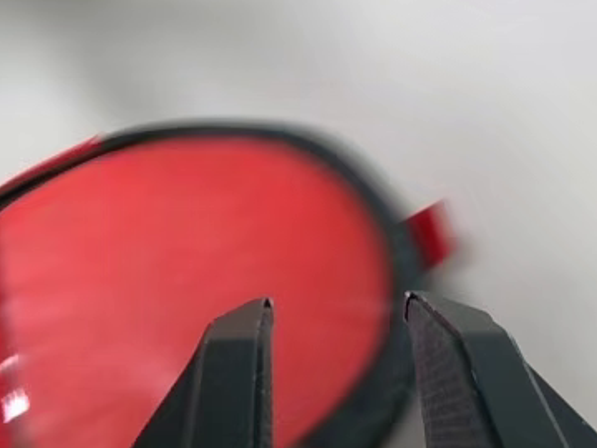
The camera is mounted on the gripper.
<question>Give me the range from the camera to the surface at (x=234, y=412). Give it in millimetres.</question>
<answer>It's 67 millimeters away.</answer>
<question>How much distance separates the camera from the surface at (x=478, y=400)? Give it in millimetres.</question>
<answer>I'd estimate 68 millimeters.</answer>
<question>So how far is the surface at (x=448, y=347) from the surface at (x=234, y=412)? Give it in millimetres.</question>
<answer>Somewhere around 27 millimeters.</answer>
